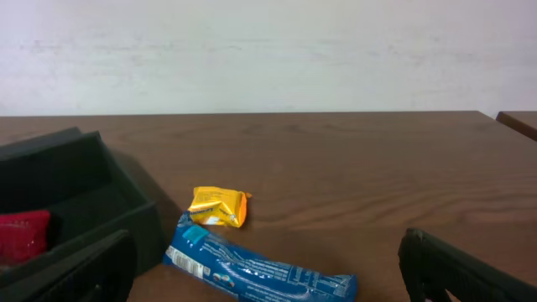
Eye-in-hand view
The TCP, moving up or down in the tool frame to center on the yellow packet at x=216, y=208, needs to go 11.7 centimeters down.
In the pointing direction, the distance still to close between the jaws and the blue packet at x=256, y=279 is 8.6 centimeters.
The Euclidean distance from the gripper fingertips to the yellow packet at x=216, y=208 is 22.3 centimeters.
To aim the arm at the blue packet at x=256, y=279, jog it 0.8 centimeters left and 11.8 centimeters down.
